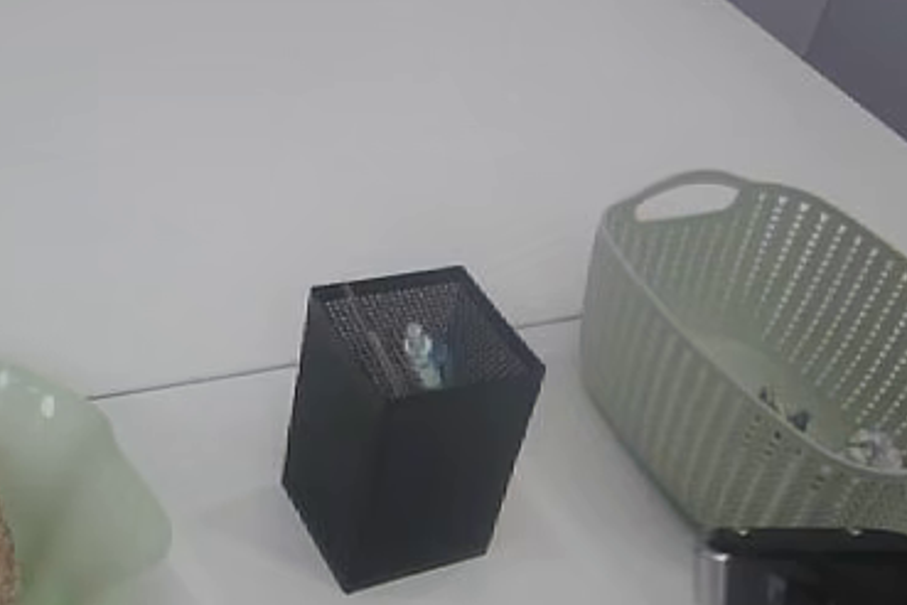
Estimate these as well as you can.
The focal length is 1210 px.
**Would the black pen holder seen at <416, 392> go between two walls 0.07 meters apart? (yes/no)**
No

